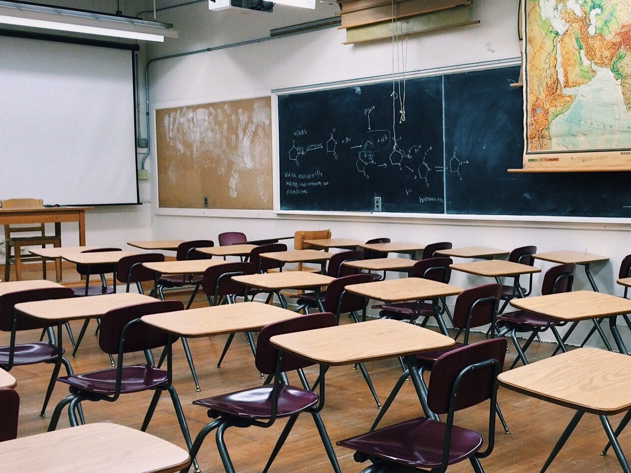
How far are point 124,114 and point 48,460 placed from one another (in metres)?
9.57

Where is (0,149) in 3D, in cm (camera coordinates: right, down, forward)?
(-414, -114, 948)

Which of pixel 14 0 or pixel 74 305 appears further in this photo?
pixel 14 0

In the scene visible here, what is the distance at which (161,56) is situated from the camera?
34.8 feet

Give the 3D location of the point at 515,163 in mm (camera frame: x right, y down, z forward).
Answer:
(1779, -655, 6349)

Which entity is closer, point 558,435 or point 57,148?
point 558,435

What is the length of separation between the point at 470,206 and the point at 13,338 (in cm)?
438

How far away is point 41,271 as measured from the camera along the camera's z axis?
9555 mm

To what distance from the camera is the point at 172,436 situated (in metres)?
3.73

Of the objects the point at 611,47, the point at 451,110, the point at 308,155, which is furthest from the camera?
the point at 308,155

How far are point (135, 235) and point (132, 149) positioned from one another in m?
1.29

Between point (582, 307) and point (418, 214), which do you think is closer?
point (582, 307)

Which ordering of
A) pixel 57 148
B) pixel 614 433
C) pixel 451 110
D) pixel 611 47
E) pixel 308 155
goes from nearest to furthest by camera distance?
pixel 614 433
pixel 611 47
pixel 451 110
pixel 308 155
pixel 57 148

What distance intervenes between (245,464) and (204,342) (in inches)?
112

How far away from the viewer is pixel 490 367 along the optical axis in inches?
95.3

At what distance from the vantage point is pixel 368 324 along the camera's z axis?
3.08m

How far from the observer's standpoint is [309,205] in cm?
835

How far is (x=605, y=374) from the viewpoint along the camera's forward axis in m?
2.31

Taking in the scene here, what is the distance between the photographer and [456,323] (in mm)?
3948

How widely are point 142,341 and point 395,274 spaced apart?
4318 millimetres

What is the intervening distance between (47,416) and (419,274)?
8.66 feet

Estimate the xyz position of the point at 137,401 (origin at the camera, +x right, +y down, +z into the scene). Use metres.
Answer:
(-1.09, 1.01, 4.40)

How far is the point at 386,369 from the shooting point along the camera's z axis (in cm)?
514
